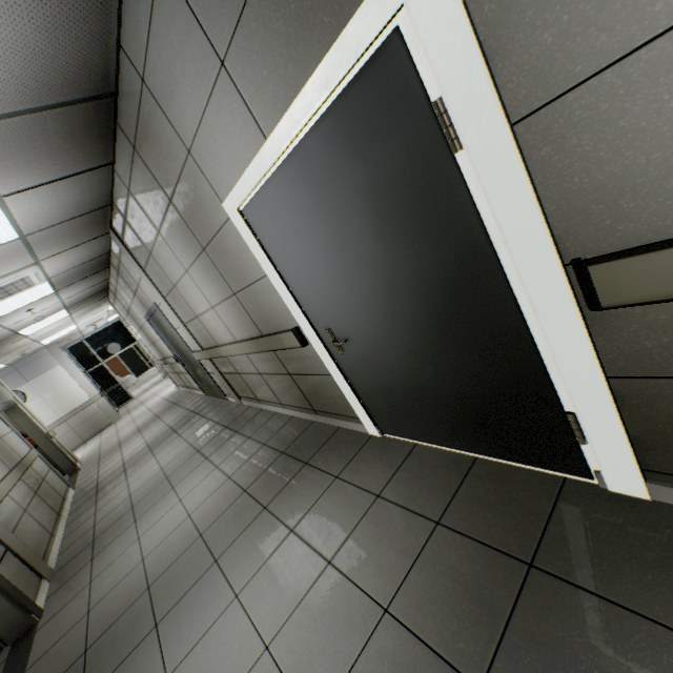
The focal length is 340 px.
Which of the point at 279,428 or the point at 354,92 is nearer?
the point at 354,92

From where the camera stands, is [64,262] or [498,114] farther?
[64,262]

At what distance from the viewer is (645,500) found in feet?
4.77

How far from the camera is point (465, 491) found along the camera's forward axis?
1.96 metres

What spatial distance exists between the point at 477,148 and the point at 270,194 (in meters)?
1.24

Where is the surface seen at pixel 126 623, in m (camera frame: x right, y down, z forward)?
(-1.58, 2.16, 2.54)

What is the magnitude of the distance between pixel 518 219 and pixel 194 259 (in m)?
3.12

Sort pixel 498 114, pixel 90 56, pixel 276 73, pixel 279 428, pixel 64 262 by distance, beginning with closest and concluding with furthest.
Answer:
pixel 498 114 → pixel 276 73 → pixel 90 56 → pixel 279 428 → pixel 64 262

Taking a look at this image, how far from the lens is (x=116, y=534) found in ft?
13.0

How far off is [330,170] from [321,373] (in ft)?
5.89

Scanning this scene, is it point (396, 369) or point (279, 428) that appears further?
point (279, 428)

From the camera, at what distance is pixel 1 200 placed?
2898 millimetres

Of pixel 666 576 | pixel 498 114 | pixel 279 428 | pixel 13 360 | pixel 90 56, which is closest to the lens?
pixel 498 114

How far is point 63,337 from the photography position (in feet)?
36.5

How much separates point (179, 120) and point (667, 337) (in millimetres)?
2760

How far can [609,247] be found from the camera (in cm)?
105

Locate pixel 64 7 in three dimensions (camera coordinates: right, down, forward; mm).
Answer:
(-1407, -1701, 1742)

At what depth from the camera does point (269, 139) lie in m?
1.72

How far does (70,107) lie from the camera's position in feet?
7.79

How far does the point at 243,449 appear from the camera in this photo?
13.5ft

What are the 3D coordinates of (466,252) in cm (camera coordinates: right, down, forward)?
(53, -34, 136)

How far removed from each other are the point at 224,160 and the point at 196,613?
2975mm

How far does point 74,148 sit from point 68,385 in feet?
37.0
